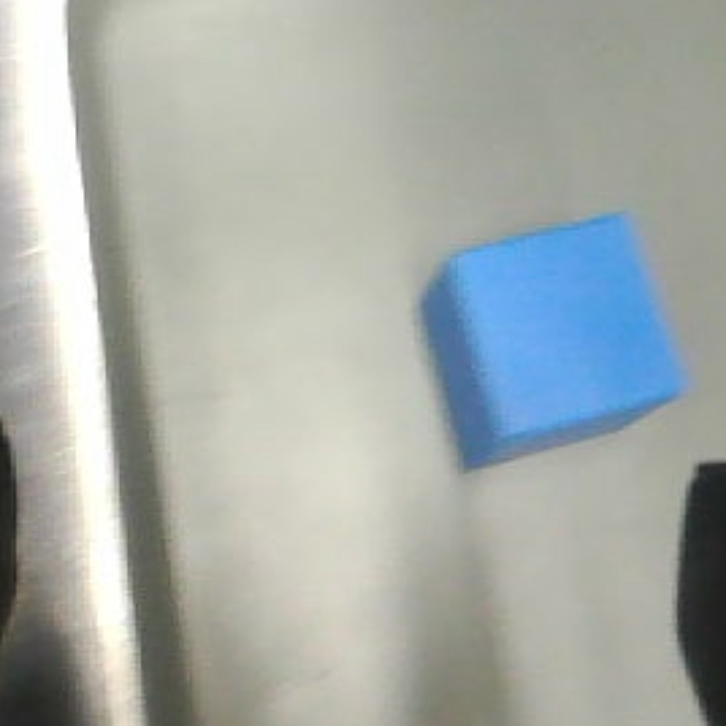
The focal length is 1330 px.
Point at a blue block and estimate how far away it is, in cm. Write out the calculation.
Position in the image: (553, 348)
Edges: (439, 367), (659, 307)
Apparent span = √((659 − 439)² + (367 − 307)²) = 228 px
True span ≈ 4.2 cm
Depth = focal length × true span ÷ apparent span = 1330 × 4.2 ÷ 228 = 24.5 cm
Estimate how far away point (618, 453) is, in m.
0.269
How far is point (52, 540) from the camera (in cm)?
24.4
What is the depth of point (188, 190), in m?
0.268
